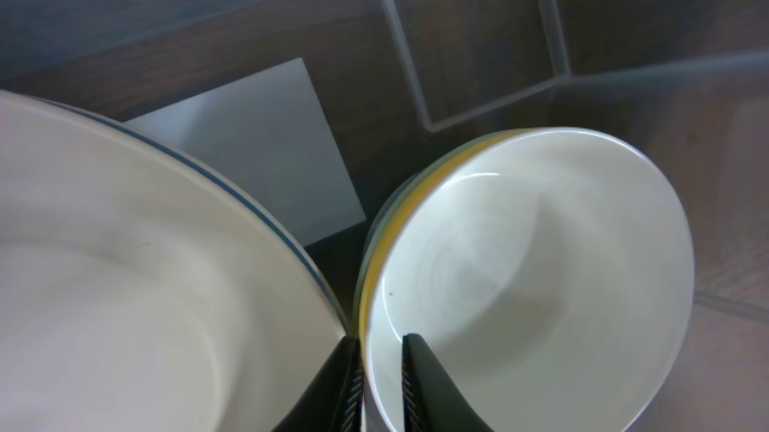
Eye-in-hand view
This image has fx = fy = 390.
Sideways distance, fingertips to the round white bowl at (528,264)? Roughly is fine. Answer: 0.06 metres to the right.
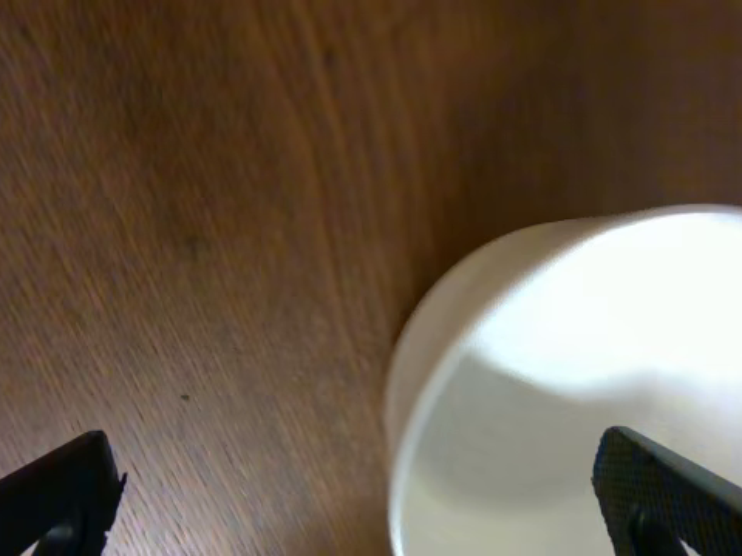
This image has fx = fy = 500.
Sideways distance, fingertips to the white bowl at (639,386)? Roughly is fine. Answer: 0.09 metres to the right.
